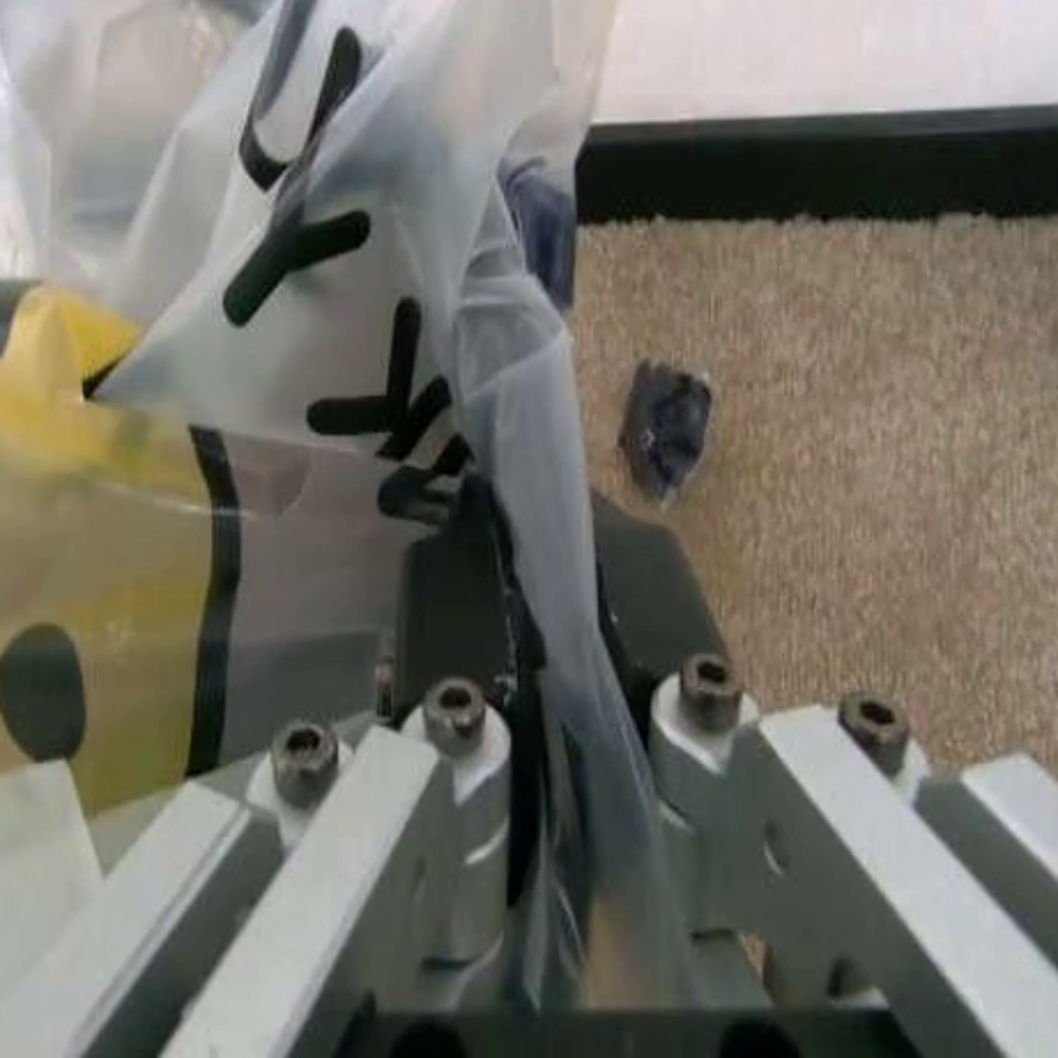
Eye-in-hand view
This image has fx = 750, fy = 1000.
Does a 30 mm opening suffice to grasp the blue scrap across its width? Nope
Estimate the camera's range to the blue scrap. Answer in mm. 388
